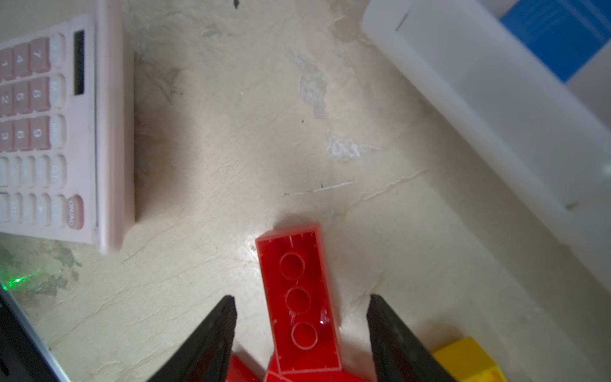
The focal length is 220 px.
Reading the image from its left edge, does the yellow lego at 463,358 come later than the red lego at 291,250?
yes
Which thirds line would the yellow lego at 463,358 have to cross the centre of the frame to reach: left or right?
left
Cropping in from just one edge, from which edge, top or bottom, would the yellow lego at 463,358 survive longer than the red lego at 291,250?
top
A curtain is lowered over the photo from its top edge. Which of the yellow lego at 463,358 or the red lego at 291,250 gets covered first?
the red lego
